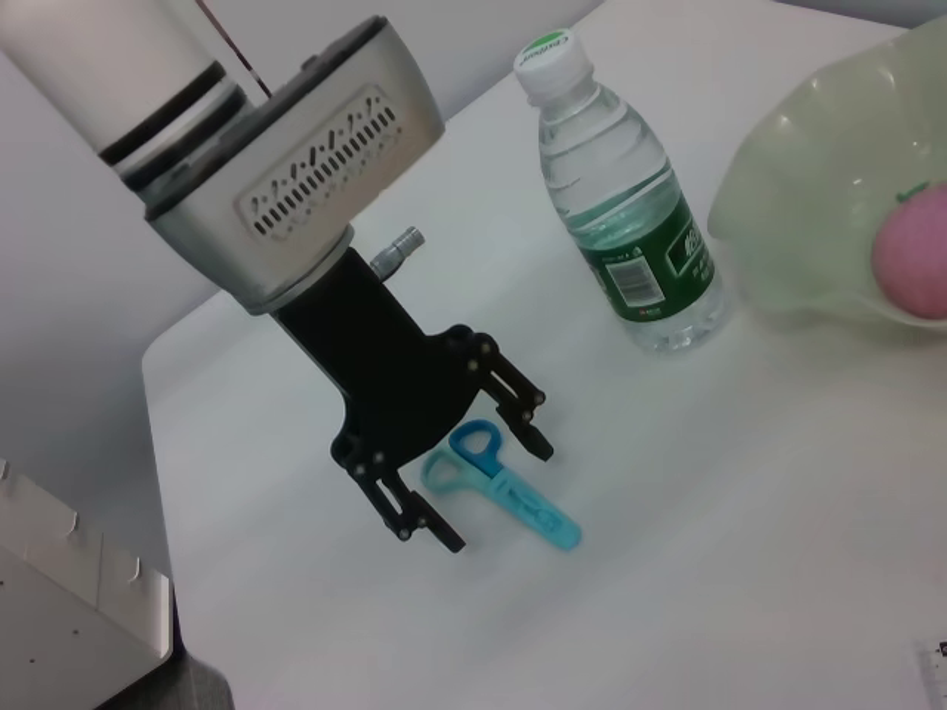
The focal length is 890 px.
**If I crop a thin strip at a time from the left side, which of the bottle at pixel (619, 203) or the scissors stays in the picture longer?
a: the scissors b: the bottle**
b: the bottle

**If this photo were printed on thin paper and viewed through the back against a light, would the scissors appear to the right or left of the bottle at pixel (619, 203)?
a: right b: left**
a: right

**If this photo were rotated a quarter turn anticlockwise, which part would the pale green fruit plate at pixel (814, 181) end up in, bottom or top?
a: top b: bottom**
a: top

